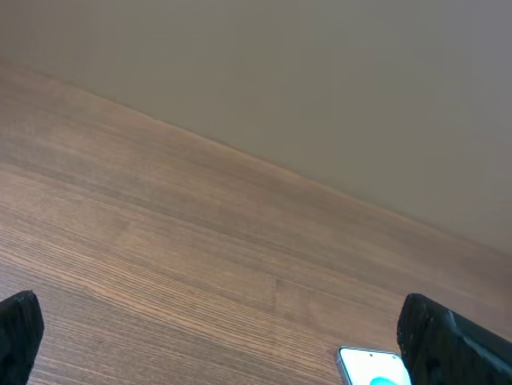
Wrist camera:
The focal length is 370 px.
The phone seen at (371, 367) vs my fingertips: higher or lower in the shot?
In the shot, the phone seen at (371, 367) appears lower than the fingertips.
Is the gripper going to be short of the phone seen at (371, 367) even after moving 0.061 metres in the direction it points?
Yep.
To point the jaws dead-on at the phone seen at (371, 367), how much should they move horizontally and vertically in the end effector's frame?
Move the gripper 0.128 metres to the right and 0.218 metres down.
